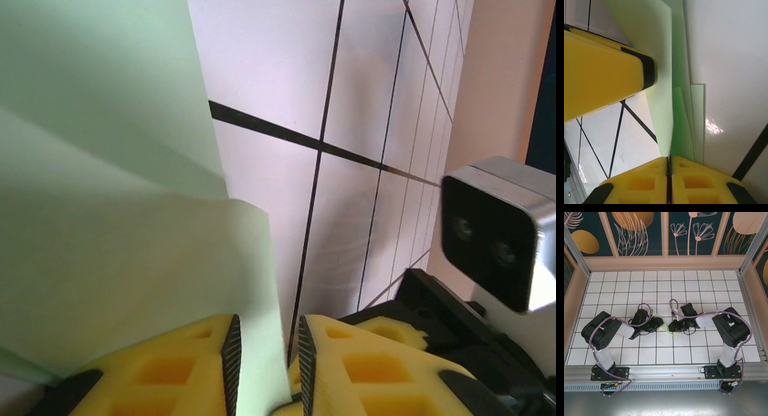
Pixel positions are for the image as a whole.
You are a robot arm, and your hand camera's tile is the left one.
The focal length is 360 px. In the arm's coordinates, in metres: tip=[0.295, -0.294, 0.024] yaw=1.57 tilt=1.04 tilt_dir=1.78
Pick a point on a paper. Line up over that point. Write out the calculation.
Paper: at (93, 206)
Spot straight below the gripper: (219, 312)
Offset right in the image ≈ -0.033 m
Offset up in the image ≈ 0.040 m
Image right, in the arm's axes = (cos(yaw), sin(yaw)) = (cos(1.57), sin(1.57)) = (0.001, 1.000)
Image up, in the arm's axes = (-sin(yaw), cos(yaw)) = (-1.000, 0.001)
Move = offset right × image right + offset up × image up = -0.033 × (0.001, 1.000) + 0.040 × (-1.000, 0.001) = (-0.040, -0.033) m
Goal = tip + move = (0.295, -0.294) + (-0.040, -0.033) = (0.255, -0.327) m
Distance to move = √((-0.040)² + (-0.033)²) = 0.052 m
Lined up to begin with (within 0.02 m)? 0.052 ≥ 0.02, so no
